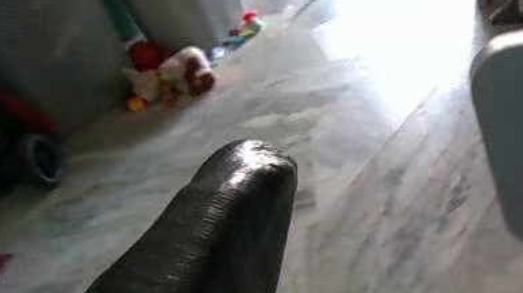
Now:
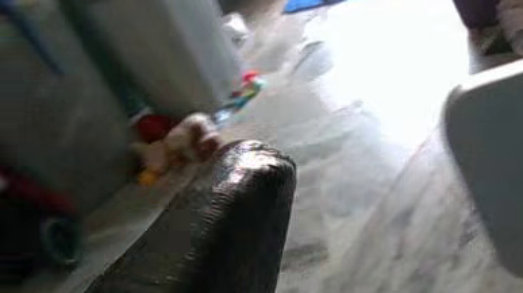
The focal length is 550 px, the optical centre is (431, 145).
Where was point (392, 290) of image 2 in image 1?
[377, 245]
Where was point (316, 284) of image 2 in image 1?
[301, 229]
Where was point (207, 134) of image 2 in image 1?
[202, 69]
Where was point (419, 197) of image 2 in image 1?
[412, 158]
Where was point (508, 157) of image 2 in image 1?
out of view
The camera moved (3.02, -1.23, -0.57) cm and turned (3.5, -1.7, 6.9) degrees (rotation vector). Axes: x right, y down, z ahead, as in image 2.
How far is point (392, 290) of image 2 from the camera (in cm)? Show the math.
In image 1: (377, 245)
Lens distortion: small
With the camera's turn undone = (377, 245) rotated by (-3.5, 1.7, -6.9) degrees = (407, 285)
Parallax in x = 407 - 392 = 15 px
Pixels from centre = 407 - 431 = -24 px
Depth = (focal length × move right - pixels from centre × move ahead) / parallax = (550 × 3.02 - (-24) × (-0.57)) / 15 = (1661 - 13.68) / 15 = 1647.32 / 15 = 109.8 cm
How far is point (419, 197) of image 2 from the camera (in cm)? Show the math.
In image 1: (412, 158)
Lens distortion: small
With the camera's turn undone = (412, 158) rotated by (-3.5, 1.7, -6.9) degrees = (432, 193)
Parallax in x = 432 - 419 = 13 px
Pixels from centre = 432 - 431 = 1 px
Depth = (focal length × move right - pixels from centre × move ahead) / parallax = (550 × 3.02 - 1 × (-0.57)) / 13 = (1661 - (-0.57)) / 13 = 1661.57 / 13 = 127.8 cm
